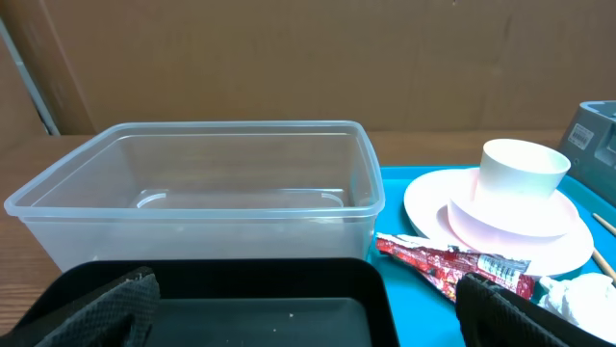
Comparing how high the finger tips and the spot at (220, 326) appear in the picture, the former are higher.
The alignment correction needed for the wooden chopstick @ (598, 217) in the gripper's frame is 34 cm right and 13 cm down.
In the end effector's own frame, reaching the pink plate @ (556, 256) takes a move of 23 cm right, 12 cm down and 15 cm forward.
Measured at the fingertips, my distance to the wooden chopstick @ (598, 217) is 43 cm.
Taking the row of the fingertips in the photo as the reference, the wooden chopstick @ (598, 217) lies above it.
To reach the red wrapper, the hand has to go right.
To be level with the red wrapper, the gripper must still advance 15 cm.
